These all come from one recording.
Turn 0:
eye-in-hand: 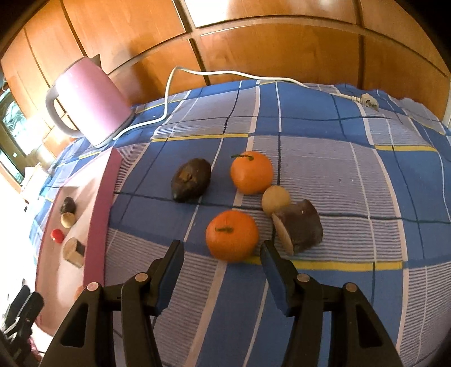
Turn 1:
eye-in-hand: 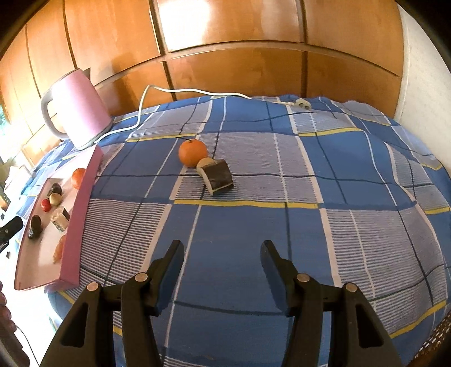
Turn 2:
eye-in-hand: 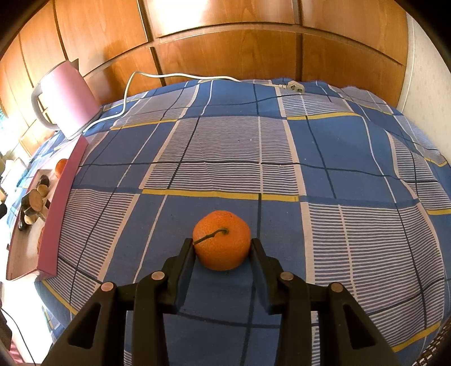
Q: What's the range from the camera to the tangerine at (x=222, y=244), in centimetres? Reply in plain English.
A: The tangerine at (x=222, y=244) has a depth from the camera of 10.3 cm.
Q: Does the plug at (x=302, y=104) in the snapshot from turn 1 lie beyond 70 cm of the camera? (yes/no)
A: no
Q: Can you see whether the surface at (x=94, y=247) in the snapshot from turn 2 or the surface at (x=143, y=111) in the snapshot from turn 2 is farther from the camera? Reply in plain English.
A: Between the surface at (x=94, y=247) in the snapshot from turn 2 and the surface at (x=143, y=111) in the snapshot from turn 2, the more distant from the lens is the surface at (x=143, y=111) in the snapshot from turn 2.
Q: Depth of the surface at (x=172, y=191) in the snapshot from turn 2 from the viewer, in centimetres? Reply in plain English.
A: Measured from the camera, the surface at (x=172, y=191) in the snapshot from turn 2 is 17.5 cm away.
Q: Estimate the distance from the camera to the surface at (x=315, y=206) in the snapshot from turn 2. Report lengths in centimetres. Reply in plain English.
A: From the look of it, the surface at (x=315, y=206) in the snapshot from turn 2 is 14.3 cm from the camera.
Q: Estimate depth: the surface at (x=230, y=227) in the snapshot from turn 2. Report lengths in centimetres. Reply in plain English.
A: From the look of it, the surface at (x=230, y=227) in the snapshot from turn 2 is 10.9 cm from the camera.
